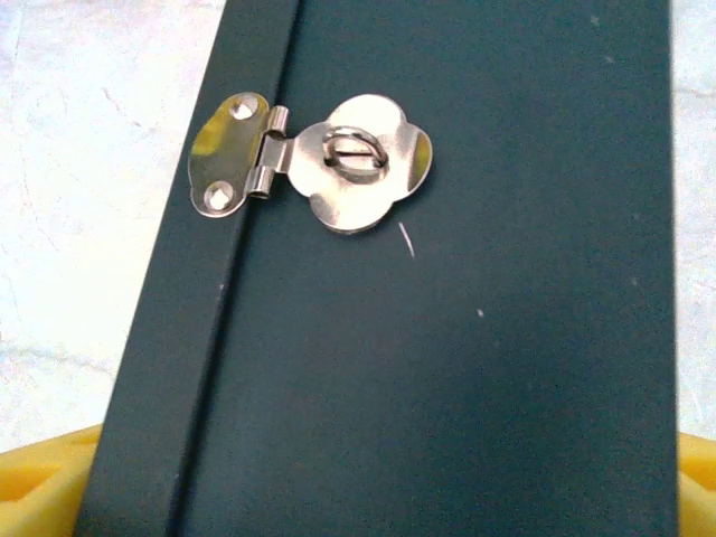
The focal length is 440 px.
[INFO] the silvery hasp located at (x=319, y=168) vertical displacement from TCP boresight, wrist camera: 2 inches up.
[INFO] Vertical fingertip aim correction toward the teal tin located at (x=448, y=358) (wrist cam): Up.
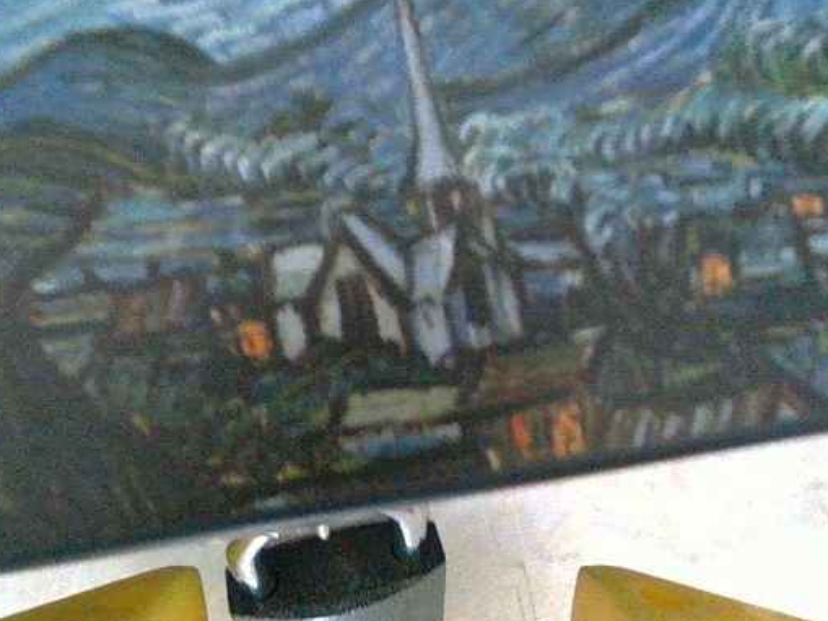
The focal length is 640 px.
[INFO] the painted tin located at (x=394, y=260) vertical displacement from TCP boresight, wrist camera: 2 inches up.
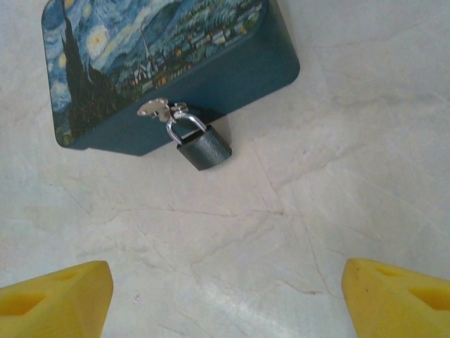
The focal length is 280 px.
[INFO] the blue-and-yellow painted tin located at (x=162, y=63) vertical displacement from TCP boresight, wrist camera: 2 inches up.
